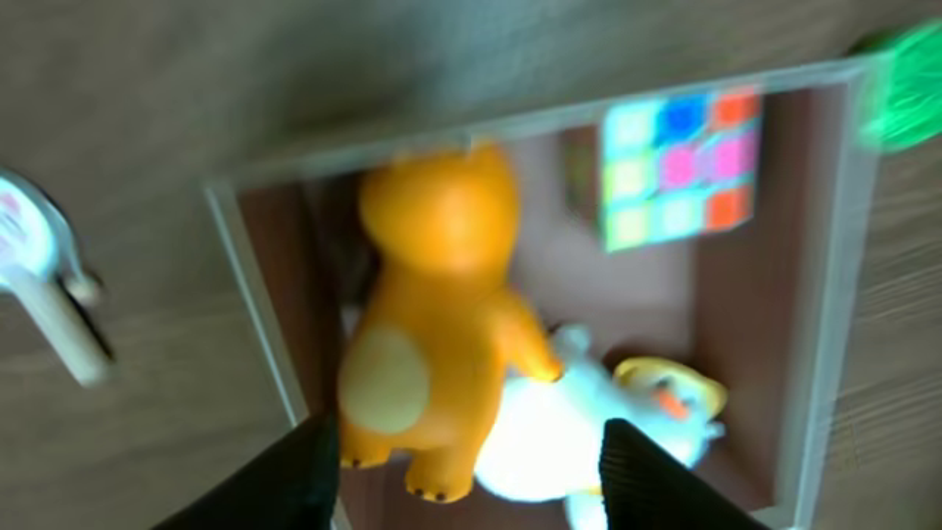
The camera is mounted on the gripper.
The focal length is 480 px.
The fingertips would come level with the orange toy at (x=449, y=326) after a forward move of 0.074 m.
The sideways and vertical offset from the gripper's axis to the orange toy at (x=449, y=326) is 0.008 m left and 0.022 m down.
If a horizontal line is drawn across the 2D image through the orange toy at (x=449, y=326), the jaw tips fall below it.
